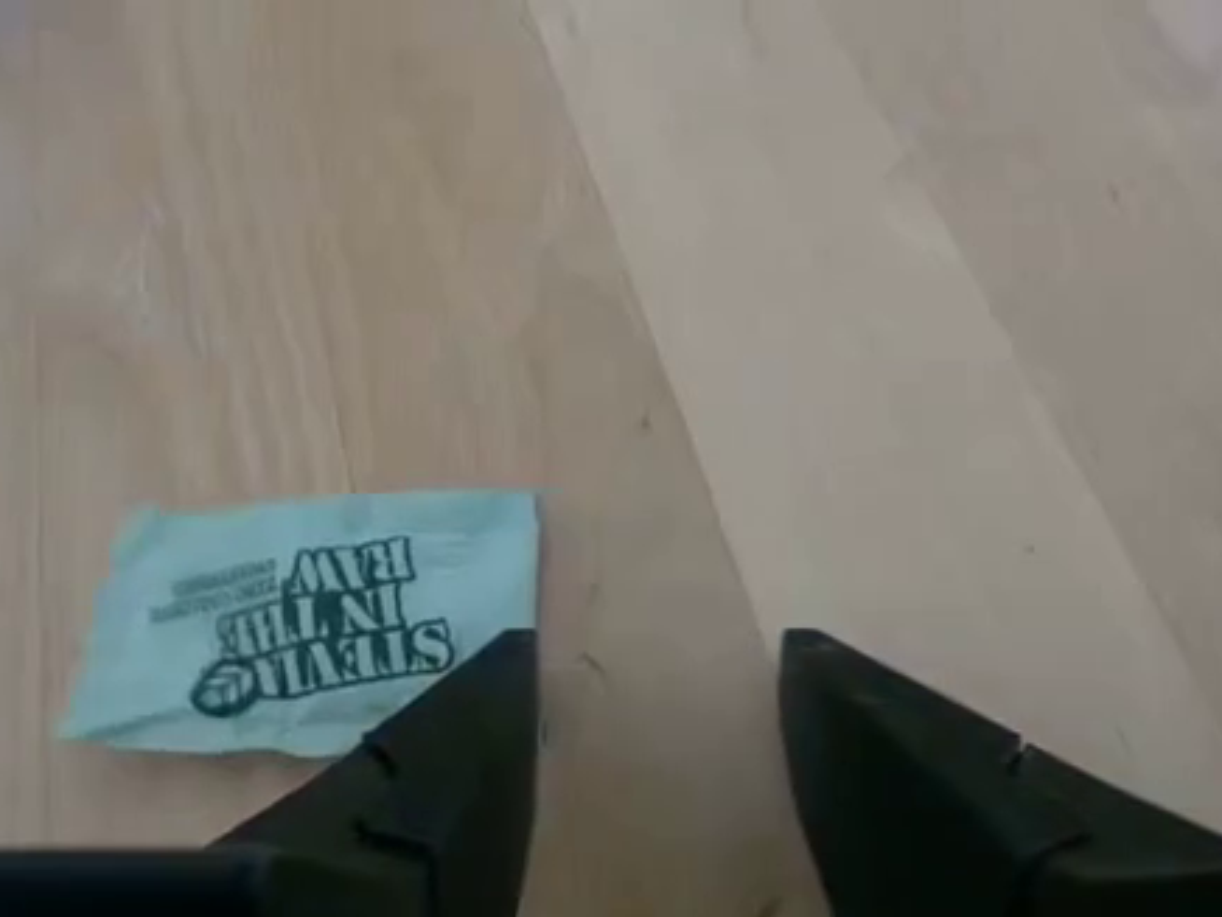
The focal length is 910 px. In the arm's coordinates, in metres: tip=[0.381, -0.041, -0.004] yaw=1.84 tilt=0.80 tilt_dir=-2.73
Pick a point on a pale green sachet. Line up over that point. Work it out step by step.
Pale green sachet: at (292, 612)
Spot straight below the gripper: (657, 665)
Gap right in the picture ≈ -0.046 m
Gap up in the picture ≈ 0.007 m
Picture right, in the arm's axes = (cos(yaw), sin(yaw)) = (cos(1.84), sin(1.84)) = (-0.266, 0.964)
Picture up, in the arm's axes = (-sin(yaw), cos(yaw)) = (-0.964, -0.266)
Move = gap right × picture right + gap up × picture up = -0.046 × (-0.266, 0.964) + 0.007 × (-0.964, -0.266) = (0.005, -0.046) m
New position = tip + move = (0.381, -0.041) + (0.005, -0.046) = (0.386, -0.087) m
Distance to move = √(0.005² + (-0.046)²) = 0.046 m
Lined up to begin with (within 0.02 m)? 0.046 ≥ 0.02, so no
